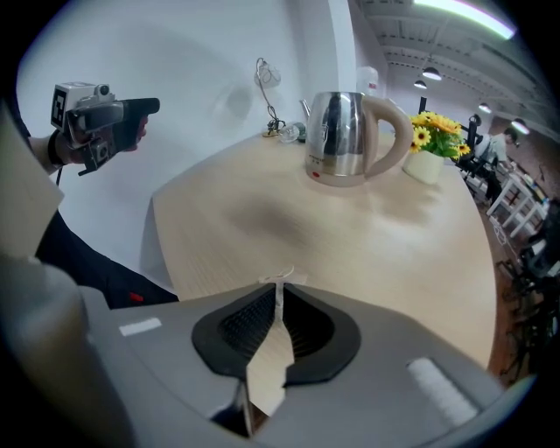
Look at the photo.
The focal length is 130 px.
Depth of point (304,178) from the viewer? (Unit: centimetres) about 29.3 centimetres
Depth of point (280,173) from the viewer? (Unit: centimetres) about 32.4 centimetres
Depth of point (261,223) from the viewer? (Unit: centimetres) about 22.2 centimetres
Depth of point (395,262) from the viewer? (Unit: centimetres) about 13.6 centimetres
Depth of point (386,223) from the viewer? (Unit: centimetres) about 17.8 centimetres
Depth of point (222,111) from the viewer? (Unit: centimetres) about 51.1 centimetres
